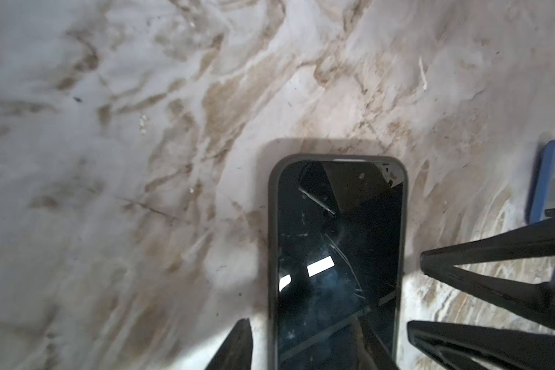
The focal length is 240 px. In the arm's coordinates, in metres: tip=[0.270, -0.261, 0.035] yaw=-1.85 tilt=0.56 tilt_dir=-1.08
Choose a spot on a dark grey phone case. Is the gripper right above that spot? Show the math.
Dark grey phone case: pixel (272, 230)
Going straight down, the gripper lands at: (284, 313)
Offset right in the picture ≈ -0.005 m
Offset up in the picture ≈ 0.035 m
Picture right, in the arm's axes = (cos(yaw), sin(yaw)) = (cos(-1.85), sin(-1.85)) = (-0.276, -0.961)
Picture up, in the arm's axes = (-sin(yaw), cos(yaw)) = (0.961, -0.276)
Move = offset right · picture right + offset up · picture up = -0.005 · (-0.276, -0.961) + 0.035 · (0.961, -0.276) = (0.035, -0.005) m
Target = tip + move = (0.270, -0.261) + (0.035, -0.005) = (0.305, -0.266) m
Distance to move = √(0.035² + (-0.005)²) = 0.035 m
Lined up (within 0.02 m)? 0.035 ≥ 0.02, so no
